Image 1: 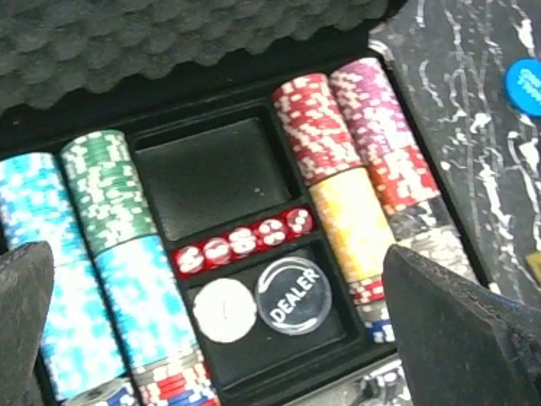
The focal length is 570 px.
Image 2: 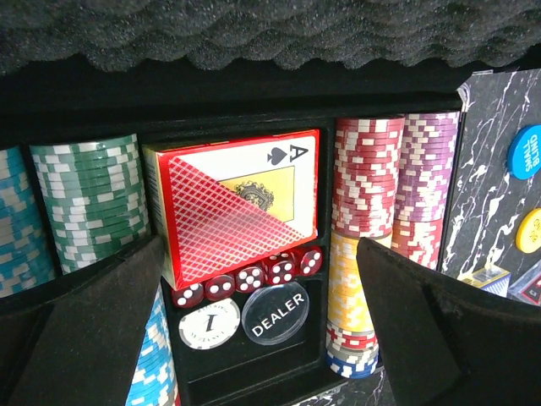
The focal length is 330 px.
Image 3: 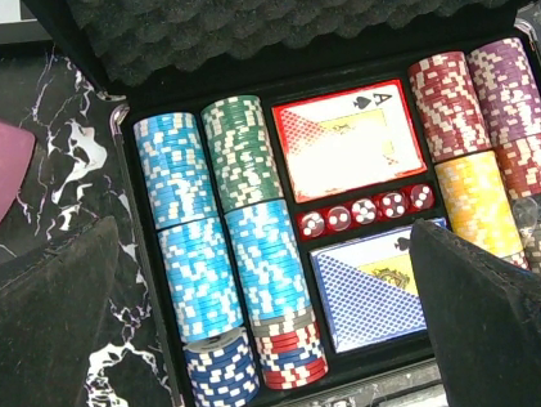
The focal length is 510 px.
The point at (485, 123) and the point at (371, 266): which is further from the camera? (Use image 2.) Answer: That's the point at (485, 123).
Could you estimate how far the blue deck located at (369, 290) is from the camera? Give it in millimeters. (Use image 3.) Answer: It's 322 mm away.
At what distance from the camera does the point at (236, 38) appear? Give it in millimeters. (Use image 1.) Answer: I'd estimate 349 mm.
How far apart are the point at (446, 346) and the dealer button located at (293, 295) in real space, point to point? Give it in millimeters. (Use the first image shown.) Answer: Around 264 mm, point to point.
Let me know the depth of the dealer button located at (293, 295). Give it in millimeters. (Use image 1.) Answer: Roughly 375 mm.
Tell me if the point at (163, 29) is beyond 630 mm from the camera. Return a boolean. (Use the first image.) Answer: false
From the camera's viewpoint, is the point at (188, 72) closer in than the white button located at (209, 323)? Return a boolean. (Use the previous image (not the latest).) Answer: true
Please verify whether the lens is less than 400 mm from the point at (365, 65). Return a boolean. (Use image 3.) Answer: true
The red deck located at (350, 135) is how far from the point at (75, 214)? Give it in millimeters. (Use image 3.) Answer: I'd say 193 mm.
